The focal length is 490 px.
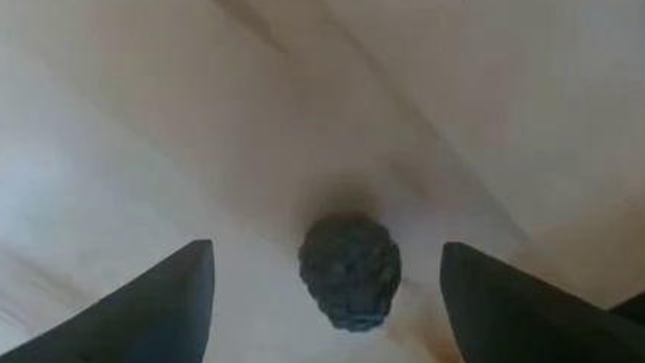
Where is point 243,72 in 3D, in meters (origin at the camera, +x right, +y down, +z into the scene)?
(-0.014, -0.020, 0.087)

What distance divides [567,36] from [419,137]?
1.22 inches

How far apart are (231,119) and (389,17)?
0.034 metres

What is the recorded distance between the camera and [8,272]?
0.351 feet

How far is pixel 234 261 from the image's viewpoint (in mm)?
109

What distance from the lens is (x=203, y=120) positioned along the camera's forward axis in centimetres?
9.2

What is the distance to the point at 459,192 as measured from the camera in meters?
0.103

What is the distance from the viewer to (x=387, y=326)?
122 millimetres

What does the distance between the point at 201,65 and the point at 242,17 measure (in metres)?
0.011

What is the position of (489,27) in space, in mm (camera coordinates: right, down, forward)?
(29, -27, 86)

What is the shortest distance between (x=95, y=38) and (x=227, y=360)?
0.085 metres

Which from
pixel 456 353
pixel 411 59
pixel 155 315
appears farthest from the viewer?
pixel 456 353

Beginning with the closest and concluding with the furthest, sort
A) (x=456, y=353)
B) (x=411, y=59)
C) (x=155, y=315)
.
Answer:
(x=155, y=315) < (x=411, y=59) < (x=456, y=353)

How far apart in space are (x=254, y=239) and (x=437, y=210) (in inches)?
1.57

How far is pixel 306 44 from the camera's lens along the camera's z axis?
8.6 cm

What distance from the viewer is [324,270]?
0.099m

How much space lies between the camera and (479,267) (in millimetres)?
92

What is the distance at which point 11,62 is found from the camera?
83mm

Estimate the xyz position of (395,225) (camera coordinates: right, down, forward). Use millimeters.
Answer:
(16, 10, 107)

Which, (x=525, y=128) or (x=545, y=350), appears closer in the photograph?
(x=545, y=350)

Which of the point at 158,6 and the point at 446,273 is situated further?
the point at 446,273

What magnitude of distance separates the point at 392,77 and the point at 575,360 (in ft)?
0.174

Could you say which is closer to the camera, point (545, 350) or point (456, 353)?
point (545, 350)
